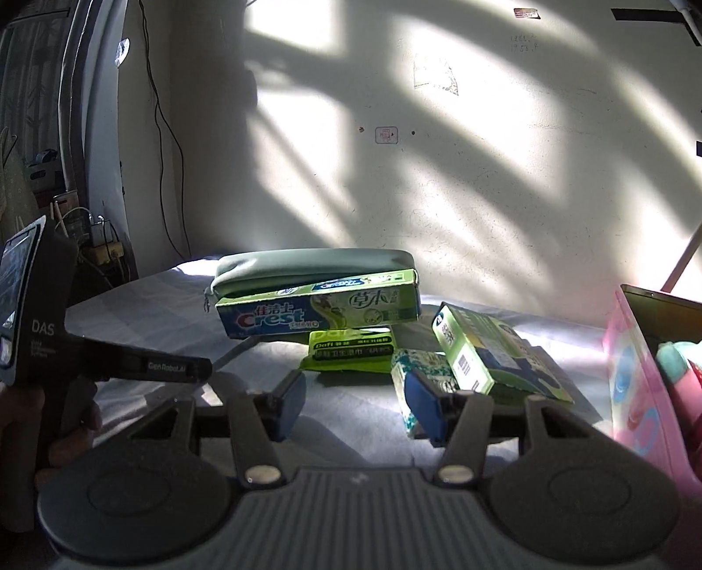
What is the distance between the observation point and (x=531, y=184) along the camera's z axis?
12.96 inches

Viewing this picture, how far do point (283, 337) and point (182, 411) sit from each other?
251mm

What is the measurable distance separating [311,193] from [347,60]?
21.9 cm

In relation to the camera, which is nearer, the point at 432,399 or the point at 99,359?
the point at 432,399

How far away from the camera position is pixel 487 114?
321 mm

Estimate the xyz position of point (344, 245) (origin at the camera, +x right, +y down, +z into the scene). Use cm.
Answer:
(-2.3, -8.8, 50.2)

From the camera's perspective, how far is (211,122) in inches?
21.70

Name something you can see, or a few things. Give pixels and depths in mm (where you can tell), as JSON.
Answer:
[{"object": "wipes pack", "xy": [351, 351], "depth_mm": 267}, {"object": "pink tin", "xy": [637, 386]}, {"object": "green-white box", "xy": [491, 356], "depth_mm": 204}]

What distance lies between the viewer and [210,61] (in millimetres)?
491

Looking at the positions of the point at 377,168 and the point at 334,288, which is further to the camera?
the point at 377,168

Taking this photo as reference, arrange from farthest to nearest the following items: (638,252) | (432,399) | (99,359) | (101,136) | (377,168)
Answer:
1. (101,136)
2. (377,168)
3. (638,252)
4. (99,359)
5. (432,399)

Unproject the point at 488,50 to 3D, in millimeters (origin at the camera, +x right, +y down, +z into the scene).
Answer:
(156, -302, 282)

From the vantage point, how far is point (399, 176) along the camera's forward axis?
0.41 meters

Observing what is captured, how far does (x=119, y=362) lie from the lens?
146 millimetres

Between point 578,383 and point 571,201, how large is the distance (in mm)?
211

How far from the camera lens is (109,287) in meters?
0.60

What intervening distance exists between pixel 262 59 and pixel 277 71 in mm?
49

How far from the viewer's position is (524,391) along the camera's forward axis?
0.17 metres
